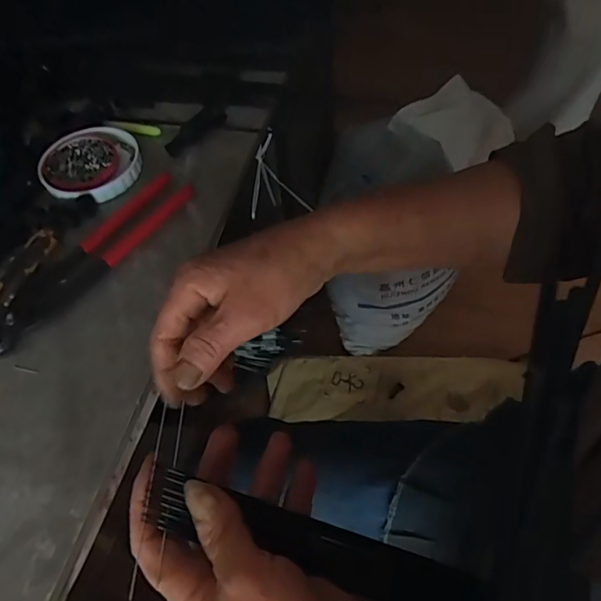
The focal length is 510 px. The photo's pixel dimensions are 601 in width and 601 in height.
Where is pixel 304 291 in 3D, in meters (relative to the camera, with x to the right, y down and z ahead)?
(0.002, -0.005, 0.297)

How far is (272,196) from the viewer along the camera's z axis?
868 millimetres

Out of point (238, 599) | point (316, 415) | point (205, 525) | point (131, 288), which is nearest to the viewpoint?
point (238, 599)

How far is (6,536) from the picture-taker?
11.72 inches

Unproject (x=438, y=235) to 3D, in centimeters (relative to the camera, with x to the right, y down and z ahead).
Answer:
(8.7, -4.1, 32.1)

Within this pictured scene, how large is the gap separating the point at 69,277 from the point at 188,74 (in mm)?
294

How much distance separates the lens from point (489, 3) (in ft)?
2.744

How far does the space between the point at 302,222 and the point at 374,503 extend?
0.273m

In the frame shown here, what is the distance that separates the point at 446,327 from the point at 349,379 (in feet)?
0.822

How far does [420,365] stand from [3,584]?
100.7 cm

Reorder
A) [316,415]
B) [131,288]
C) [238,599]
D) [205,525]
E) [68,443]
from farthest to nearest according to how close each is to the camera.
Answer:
[316,415] → [131,288] → [68,443] → [205,525] → [238,599]

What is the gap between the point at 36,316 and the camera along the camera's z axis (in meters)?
0.388

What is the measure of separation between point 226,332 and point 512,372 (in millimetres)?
1012

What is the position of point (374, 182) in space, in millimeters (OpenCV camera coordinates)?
(146, -232, 1004)

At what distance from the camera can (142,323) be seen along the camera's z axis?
1.222 ft

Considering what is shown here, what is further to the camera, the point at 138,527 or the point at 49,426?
the point at 49,426

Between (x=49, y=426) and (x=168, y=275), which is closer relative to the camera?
(x=49, y=426)

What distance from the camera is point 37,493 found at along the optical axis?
311 mm

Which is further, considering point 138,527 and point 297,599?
point 138,527

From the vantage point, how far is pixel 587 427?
0.895ft

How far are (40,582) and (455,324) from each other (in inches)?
39.67

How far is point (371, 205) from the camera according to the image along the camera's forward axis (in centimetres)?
30.7

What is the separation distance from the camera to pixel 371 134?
966 mm
